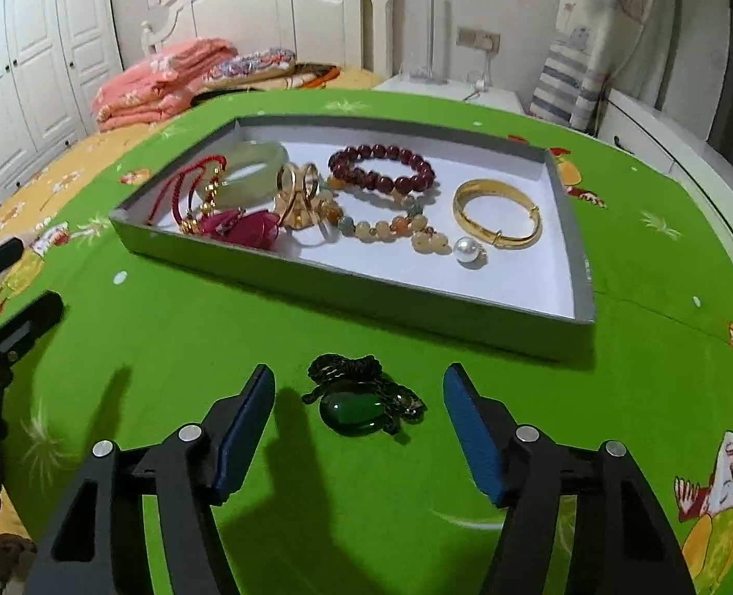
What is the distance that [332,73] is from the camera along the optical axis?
1036mm

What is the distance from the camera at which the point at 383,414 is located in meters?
0.117

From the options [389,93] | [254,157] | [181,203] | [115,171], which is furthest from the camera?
[389,93]

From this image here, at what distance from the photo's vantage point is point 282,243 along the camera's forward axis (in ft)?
0.595

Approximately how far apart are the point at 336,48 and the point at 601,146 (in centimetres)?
123.9

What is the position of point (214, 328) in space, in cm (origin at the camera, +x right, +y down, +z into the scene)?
(-7.6, 1.6, 14.8)

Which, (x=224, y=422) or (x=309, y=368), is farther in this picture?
(x=309, y=368)

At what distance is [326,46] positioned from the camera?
1069 millimetres

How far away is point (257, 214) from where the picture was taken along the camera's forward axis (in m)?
0.165

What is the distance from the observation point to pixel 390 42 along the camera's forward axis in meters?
1.002

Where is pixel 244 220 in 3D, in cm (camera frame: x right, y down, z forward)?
(-6.7, -4.2, 16.3)

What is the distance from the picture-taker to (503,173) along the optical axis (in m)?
0.227

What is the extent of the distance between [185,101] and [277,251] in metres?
1.311

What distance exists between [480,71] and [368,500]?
141.3 centimetres

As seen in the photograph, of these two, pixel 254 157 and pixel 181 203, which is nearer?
pixel 181 203

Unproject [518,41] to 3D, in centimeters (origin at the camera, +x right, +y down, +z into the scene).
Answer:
(59.9, -99.0, 83.3)

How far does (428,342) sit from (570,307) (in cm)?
7.3

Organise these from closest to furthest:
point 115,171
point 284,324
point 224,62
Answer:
point 284,324, point 115,171, point 224,62

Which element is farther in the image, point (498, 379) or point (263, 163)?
point (263, 163)

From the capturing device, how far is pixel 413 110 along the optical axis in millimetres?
331

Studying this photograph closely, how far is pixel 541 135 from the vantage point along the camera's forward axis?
302 mm

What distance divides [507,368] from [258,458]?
0.112 meters

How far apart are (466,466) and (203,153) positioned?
0.298 meters
